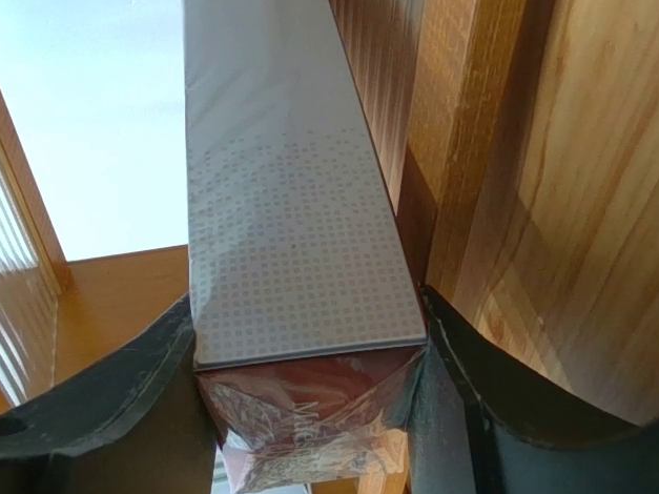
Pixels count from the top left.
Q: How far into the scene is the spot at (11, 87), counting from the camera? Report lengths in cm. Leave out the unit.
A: 45.8
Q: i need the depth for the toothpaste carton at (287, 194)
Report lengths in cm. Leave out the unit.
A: 13.2
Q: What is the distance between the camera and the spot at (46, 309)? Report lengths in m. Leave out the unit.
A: 0.345
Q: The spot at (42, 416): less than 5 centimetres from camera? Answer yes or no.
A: no
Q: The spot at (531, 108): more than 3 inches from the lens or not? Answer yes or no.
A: yes
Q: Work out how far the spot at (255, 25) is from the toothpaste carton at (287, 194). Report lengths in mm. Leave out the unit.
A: 57
